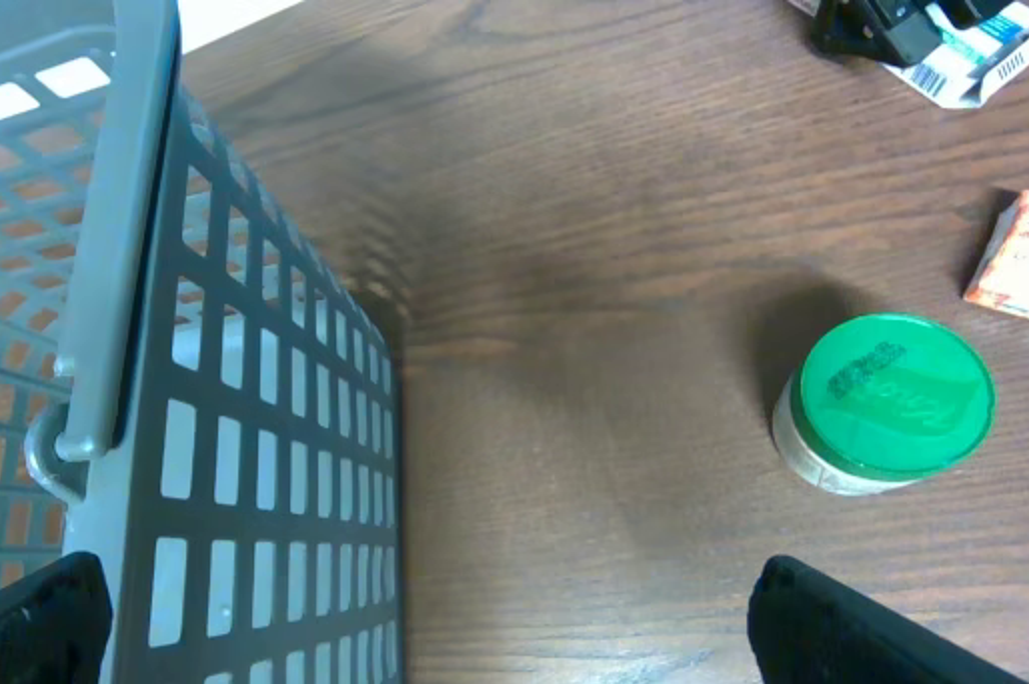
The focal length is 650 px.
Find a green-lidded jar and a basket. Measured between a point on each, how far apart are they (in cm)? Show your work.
Green-lidded jar: pixel (887, 403), depth ~ 25.1 cm
Basket: pixel (91, 377), depth ~ 12.9 cm
Difference in the image plane ~ 24.6 cm
Depth difference = 25.1 - 12.9 = 12.2 cm
Straight-line distance = sqrt(difference in the image plane**2 + depth difference**2) = sqrt(24.6**2 + 12.2**2) = 27.5 cm
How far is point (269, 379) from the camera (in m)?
0.23
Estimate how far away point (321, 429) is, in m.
0.26
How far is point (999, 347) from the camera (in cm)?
31.6
